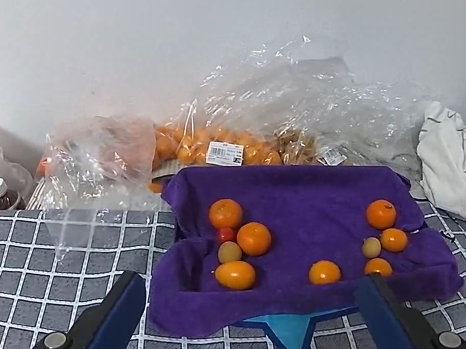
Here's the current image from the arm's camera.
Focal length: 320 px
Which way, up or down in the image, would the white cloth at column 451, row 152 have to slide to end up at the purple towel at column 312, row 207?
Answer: down
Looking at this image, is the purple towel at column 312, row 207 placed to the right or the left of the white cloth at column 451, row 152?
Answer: left
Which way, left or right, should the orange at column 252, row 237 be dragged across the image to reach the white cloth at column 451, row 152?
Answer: right
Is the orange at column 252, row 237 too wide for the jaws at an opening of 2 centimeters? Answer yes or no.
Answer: Yes
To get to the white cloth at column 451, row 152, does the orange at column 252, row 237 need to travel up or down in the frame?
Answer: up
